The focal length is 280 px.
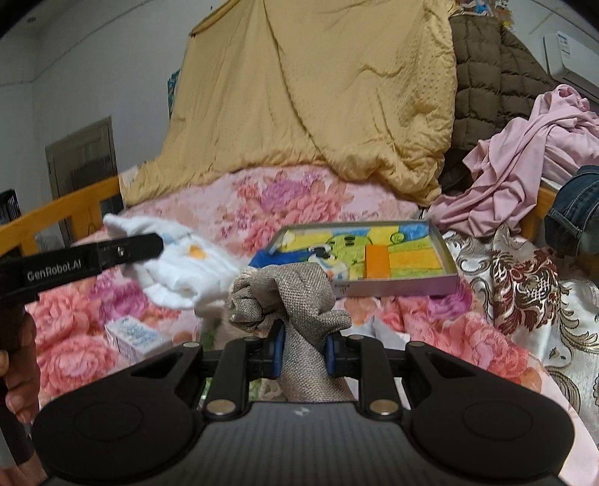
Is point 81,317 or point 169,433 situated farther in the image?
point 81,317

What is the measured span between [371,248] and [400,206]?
302 millimetres

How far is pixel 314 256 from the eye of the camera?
1.870 feet

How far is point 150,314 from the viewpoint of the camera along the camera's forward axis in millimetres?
404

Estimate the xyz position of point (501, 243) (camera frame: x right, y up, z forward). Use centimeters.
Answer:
(33.0, 2.7, 37.7)

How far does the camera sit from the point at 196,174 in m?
0.848

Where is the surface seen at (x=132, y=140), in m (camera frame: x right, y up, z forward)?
(-0.993, 0.696, 1.287)

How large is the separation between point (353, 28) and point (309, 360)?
1232mm

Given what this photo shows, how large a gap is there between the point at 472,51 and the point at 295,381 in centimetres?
89.3

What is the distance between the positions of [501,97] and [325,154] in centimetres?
56.7

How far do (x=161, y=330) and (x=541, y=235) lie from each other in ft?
2.282

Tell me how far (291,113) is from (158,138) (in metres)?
0.850

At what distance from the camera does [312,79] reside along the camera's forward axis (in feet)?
2.860

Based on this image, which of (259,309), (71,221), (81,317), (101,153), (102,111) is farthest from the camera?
(101,153)

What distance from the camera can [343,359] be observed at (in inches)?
3.68

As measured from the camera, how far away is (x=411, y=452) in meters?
0.040

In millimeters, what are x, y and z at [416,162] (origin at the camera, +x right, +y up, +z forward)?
(305, 262, 670)

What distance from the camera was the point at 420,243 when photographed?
546 millimetres

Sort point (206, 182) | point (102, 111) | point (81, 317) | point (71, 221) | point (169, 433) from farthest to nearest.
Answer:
point (102, 111) → point (206, 182) → point (71, 221) → point (81, 317) → point (169, 433)

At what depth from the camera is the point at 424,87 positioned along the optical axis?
62.4 centimetres

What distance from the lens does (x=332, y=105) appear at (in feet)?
2.820

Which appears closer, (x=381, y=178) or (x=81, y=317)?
(x=81, y=317)

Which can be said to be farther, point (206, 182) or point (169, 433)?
point (206, 182)
